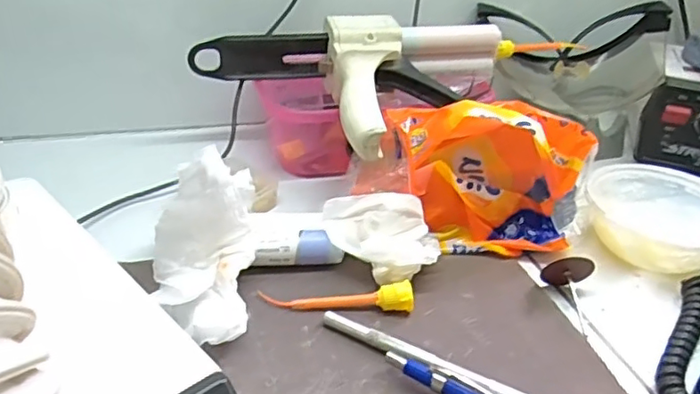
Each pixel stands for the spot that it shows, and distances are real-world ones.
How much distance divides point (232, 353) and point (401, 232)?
13.2 centimetres

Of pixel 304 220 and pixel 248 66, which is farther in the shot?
pixel 248 66

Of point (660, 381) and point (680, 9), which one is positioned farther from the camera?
point (680, 9)

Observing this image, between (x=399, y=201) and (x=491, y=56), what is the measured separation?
198 mm

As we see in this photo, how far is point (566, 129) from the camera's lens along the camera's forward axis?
0.402 meters

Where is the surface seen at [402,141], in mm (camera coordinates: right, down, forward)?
(35, -37, 405)

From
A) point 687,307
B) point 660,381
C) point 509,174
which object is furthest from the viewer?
point 509,174

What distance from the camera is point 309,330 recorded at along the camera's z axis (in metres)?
0.338

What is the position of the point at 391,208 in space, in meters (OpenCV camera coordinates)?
(0.027, 0.007, 0.388)

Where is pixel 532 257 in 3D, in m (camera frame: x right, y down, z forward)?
(0.126, 0.042, 0.418)

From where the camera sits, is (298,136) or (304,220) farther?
(298,136)

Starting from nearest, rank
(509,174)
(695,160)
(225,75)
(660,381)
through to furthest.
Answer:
1. (660,381)
2. (509,174)
3. (225,75)
4. (695,160)

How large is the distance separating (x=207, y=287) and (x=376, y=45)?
236mm

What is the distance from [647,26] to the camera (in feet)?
1.838

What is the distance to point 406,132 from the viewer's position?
400mm

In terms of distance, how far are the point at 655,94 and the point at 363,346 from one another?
35.7cm

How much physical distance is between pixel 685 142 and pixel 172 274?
443 millimetres

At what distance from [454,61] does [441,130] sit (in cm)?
14.8

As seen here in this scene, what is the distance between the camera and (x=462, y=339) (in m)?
0.342

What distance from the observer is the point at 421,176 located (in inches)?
15.65

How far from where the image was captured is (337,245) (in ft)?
1.234

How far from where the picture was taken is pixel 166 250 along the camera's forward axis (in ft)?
1.042

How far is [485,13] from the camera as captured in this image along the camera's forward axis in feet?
1.841
